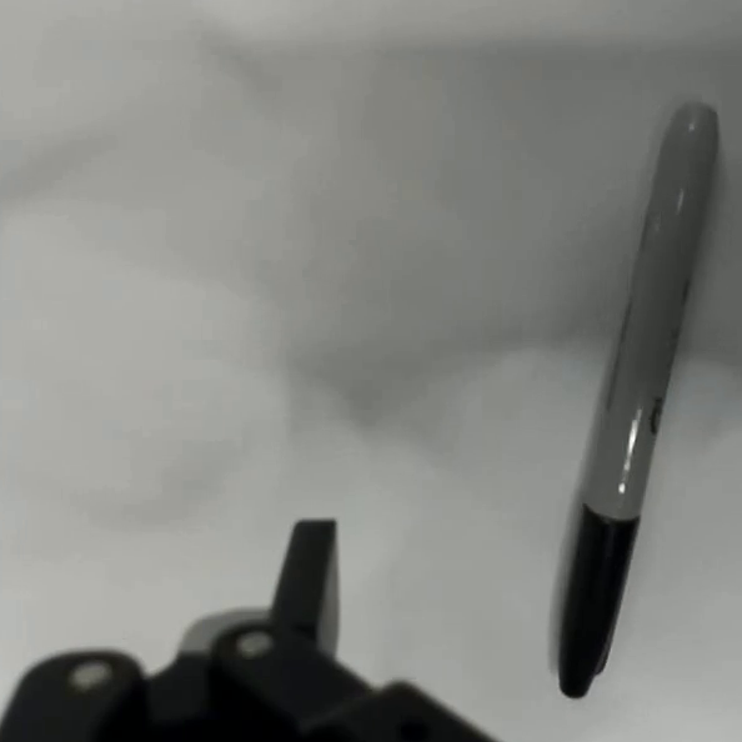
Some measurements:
distance camera the pen -> 0.200 metres.
How long is it, the pen? -> 0.142 metres.
The pen width? -> 0.014 metres.
